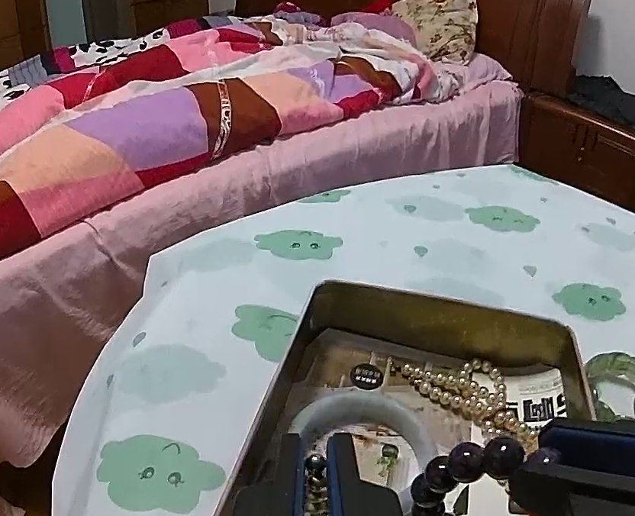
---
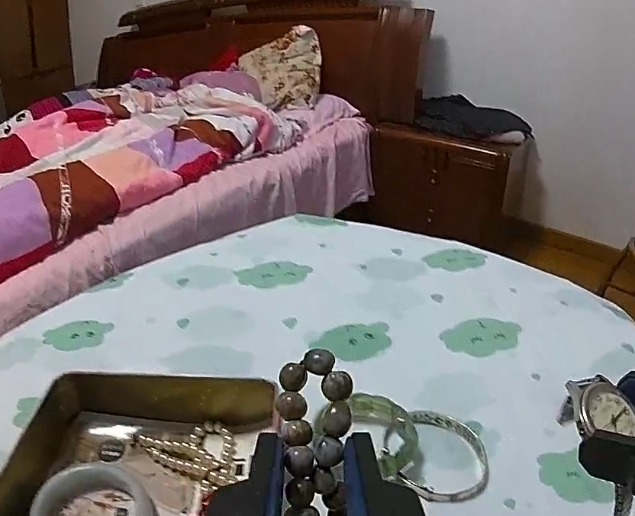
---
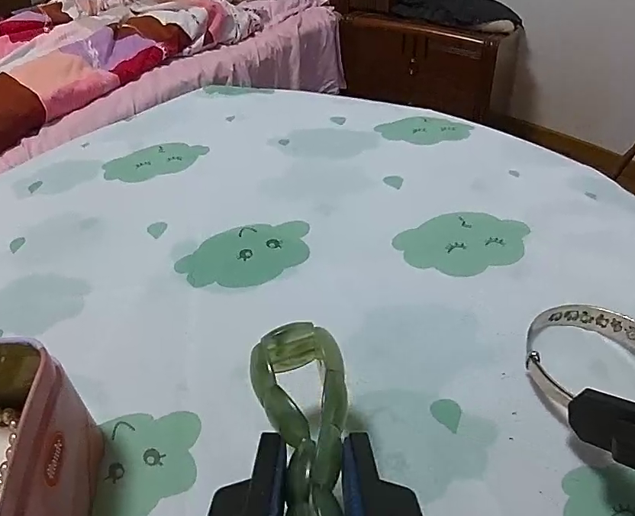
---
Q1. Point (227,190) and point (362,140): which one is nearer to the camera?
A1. point (227,190)

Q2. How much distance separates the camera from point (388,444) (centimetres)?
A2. 14.6 cm

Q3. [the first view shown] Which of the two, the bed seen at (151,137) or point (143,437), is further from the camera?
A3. the bed seen at (151,137)

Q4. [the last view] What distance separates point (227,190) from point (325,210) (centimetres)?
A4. 5.9 cm

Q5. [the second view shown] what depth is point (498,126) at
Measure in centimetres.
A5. 159.0 cm

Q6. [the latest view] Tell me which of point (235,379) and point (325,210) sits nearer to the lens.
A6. point (235,379)

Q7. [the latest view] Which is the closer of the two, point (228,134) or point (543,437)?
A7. point (543,437)

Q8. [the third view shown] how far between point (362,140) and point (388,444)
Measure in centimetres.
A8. 21.0 cm

